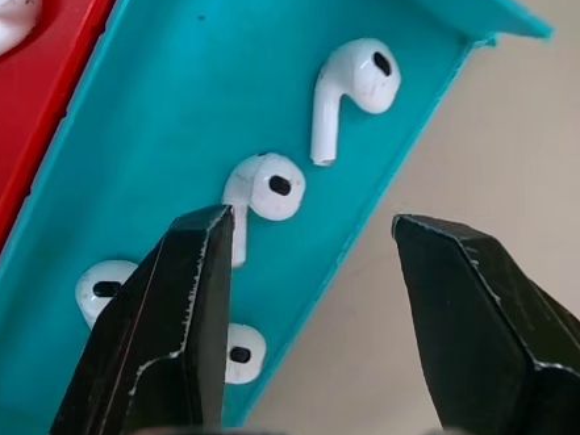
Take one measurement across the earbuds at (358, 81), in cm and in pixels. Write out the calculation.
Actual size ≈ 2.4 cm
Opposite edges: (312, 126), (389, 52)
Size in pixels = √((389 − 312)² + (126 − 52)²) = 107 px
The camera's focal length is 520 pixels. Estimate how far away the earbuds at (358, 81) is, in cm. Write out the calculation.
Distance = focal length × actual size ÷ size in pixels = 520 × 2.4 ÷ 107 = 11.7 cm
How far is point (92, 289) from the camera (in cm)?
12.1
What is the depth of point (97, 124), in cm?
11.7
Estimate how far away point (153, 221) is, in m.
0.127
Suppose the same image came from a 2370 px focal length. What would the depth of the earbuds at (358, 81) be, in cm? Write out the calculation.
Distance = focal length × actual size ÷ size in pixels = 2370 × 2.4 ÷ 107 = 53.2 cm
